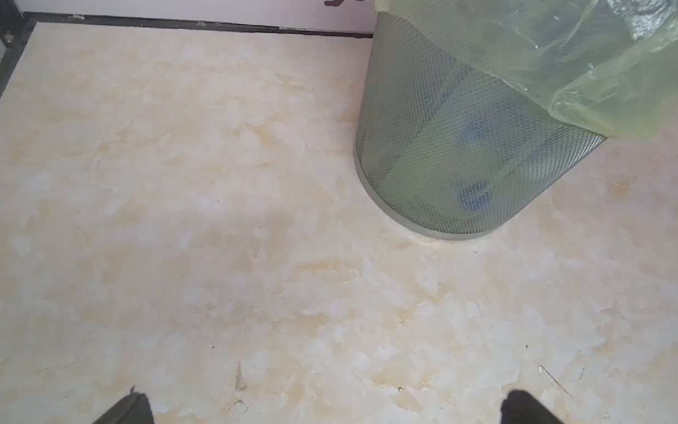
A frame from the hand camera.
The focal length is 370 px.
### I'd like to know which is nearer the camera: point (492, 271) or point (57, 412). Format: JSON
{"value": "point (57, 412)"}

### If you stretched a string from point (17, 78) straight to point (265, 383), how long would it be? (in millimetres) Format: JSON
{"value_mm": 458}

### For this photo, is point (339, 387) or point (17, 78) closer to the camera? Format: JSON
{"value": "point (339, 387)"}

### From this vantage point, how far off is point (405, 418)? (in millimetres) Format: JSON
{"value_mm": 331}

